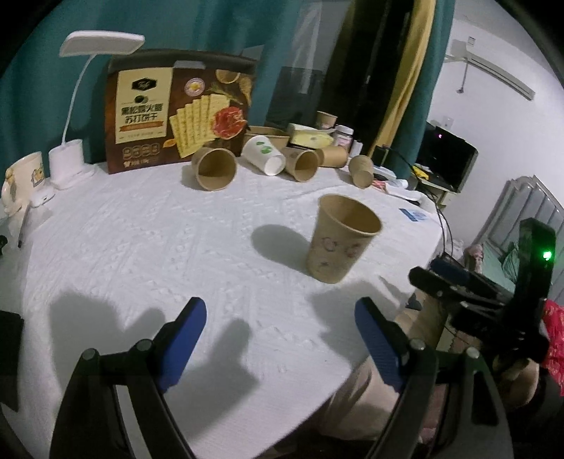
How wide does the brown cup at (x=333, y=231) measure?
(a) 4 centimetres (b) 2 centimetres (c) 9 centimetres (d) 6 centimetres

(d)

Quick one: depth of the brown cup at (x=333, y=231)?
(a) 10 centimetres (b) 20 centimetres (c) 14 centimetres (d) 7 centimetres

(b)

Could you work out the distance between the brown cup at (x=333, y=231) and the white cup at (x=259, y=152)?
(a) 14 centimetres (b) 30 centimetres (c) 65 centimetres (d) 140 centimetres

(b)

